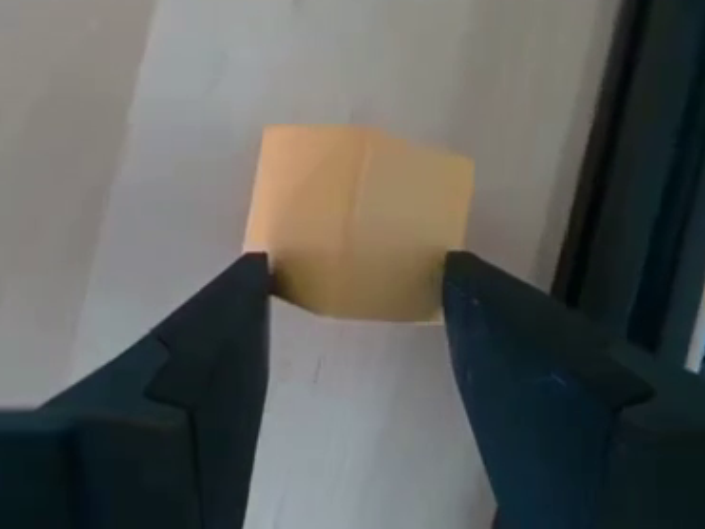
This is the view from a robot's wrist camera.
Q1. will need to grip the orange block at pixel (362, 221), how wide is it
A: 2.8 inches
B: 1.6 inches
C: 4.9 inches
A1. B: 1.6 inches

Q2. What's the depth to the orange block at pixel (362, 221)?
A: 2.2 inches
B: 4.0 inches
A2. B: 4.0 inches

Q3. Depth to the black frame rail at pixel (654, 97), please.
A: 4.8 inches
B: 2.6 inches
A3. A: 4.8 inches

